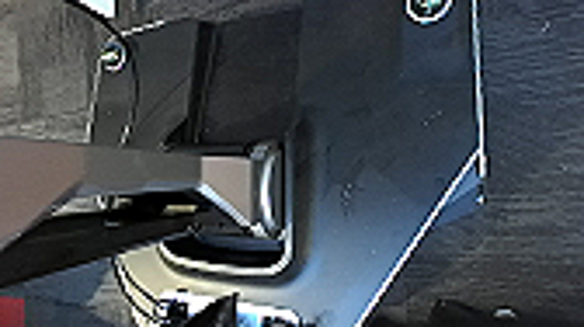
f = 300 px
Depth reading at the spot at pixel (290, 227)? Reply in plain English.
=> 42 centimeters or so.
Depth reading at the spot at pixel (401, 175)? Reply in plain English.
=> 39 centimeters or so.
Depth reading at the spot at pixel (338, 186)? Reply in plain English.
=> 41 centimeters or so.
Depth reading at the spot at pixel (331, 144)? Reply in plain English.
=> 42 centimeters or so.
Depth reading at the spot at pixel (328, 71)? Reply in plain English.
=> 44 centimeters or so.
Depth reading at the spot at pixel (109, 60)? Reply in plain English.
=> 58 centimeters or so.
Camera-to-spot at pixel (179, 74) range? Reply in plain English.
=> It's about 53 centimeters away.
